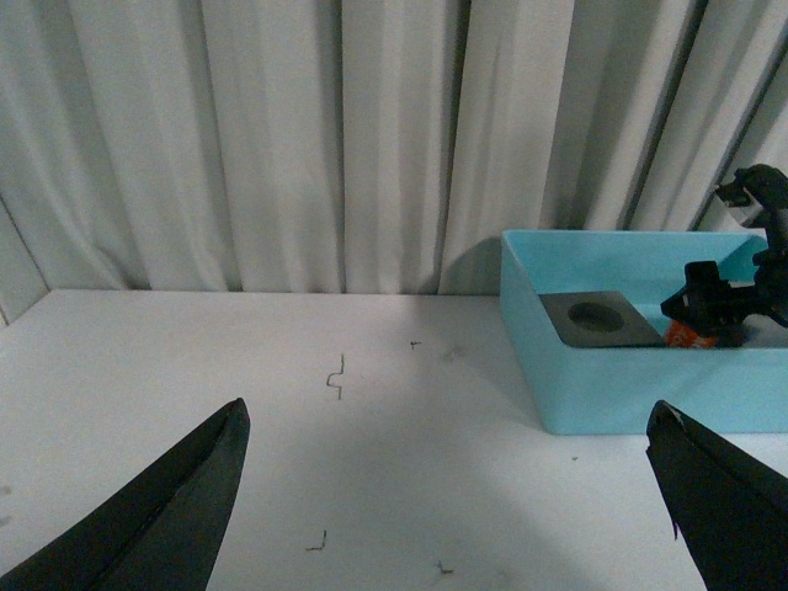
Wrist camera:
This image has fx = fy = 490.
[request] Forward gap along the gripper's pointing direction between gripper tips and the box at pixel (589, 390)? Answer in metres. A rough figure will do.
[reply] 0.24 metres
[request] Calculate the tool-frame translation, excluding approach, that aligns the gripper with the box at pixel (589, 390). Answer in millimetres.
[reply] right by 154 millimetres; down by 197 millimetres
